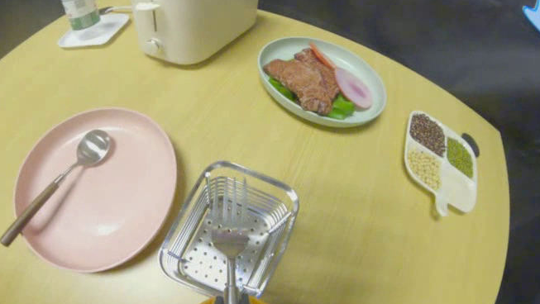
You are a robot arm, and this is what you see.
1. At which pixel can you see a pink plate, and how far away, in centimeters?
(115, 216), 24.8 cm
2. How far back from the lens is the small white tray located at (97, 35), in centimeters?
Approx. 41.7 cm
3. Does this frame include the pale wooden table?
Yes
4. What's the depth to the divided white dish, in centimeters?
Approx. 32.2 cm
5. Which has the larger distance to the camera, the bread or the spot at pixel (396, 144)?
I'd need a view that shows the bread, and this one doesn't.
